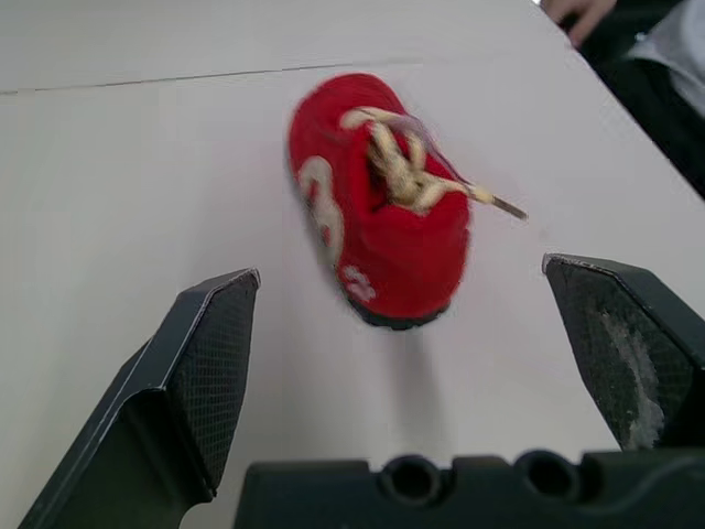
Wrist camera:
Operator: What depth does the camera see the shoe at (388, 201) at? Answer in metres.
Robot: Around 0.17 m
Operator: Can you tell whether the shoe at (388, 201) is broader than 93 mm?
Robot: No
